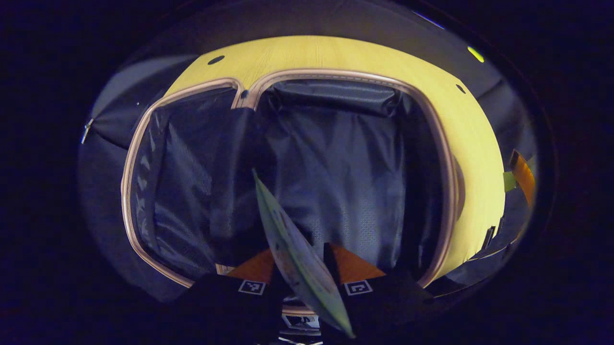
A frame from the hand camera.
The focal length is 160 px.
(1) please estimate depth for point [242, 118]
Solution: Approximately 6.2 inches
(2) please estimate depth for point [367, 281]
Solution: Approximately 2.4 inches
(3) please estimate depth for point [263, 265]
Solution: Approximately 3.5 inches
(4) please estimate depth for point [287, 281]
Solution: Approximately 2.8 inches
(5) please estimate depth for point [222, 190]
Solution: Approximately 5.1 inches
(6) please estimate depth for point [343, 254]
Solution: Approximately 4.3 inches
